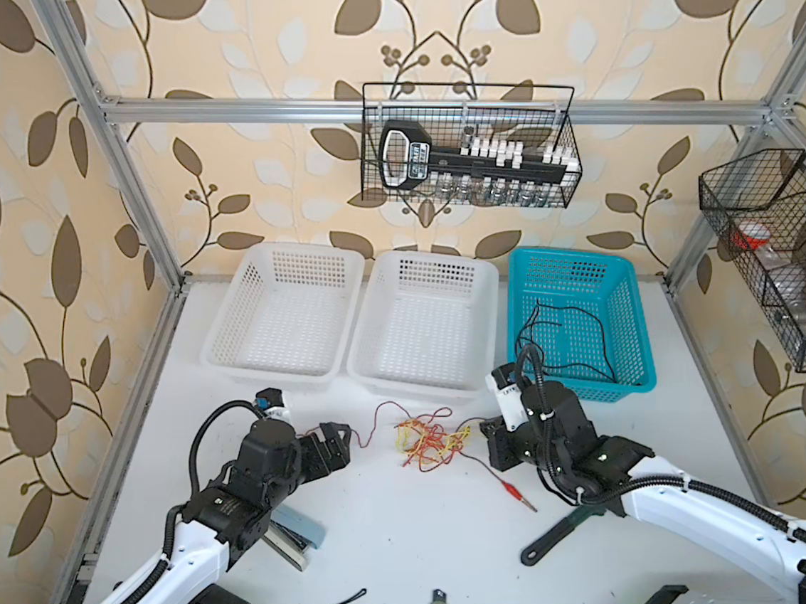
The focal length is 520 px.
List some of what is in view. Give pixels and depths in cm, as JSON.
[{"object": "black cable", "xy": [524, 334], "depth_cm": 111.2}, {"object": "black socket tool set", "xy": [410, 159], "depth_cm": 85.7}, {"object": "teal plastic basket", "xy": [592, 306], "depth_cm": 116.6}, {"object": "green black pipe wrench", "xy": [529, 553], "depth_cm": 83.4}]
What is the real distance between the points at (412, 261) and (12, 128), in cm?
71.9
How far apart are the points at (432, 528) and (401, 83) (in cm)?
75.9
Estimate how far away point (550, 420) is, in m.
0.631
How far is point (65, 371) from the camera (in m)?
0.878
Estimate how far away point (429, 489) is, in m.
0.896
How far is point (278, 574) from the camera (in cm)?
83.7
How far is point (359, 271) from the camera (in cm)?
111.1
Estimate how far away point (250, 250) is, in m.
1.145
